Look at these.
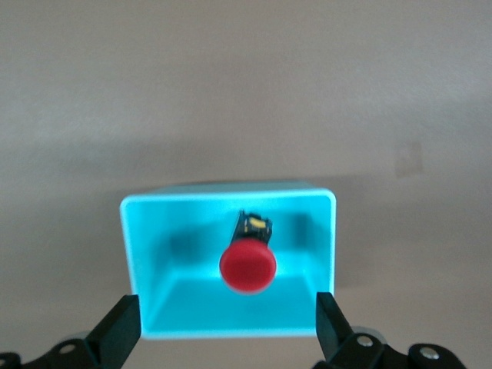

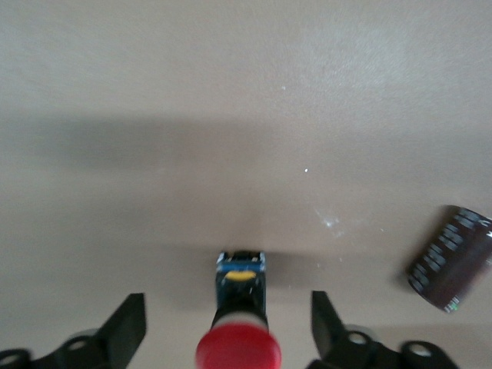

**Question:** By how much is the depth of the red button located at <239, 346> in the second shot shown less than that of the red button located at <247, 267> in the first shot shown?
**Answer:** 7.1 centimetres

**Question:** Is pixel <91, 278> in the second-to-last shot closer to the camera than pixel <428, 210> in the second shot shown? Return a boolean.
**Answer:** false

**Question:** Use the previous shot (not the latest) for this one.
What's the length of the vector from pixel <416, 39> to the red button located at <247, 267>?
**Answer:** 22.6 centimetres

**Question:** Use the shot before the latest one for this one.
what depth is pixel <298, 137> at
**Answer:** 25.9 centimetres

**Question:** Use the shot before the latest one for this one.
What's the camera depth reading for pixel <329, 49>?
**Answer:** 24.3 centimetres

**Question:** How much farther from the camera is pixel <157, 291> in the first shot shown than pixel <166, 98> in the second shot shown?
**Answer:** 7.9 centimetres

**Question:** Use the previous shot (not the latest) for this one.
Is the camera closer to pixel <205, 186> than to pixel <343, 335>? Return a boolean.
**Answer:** false

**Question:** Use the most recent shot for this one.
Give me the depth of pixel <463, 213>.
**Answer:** 18.8 centimetres

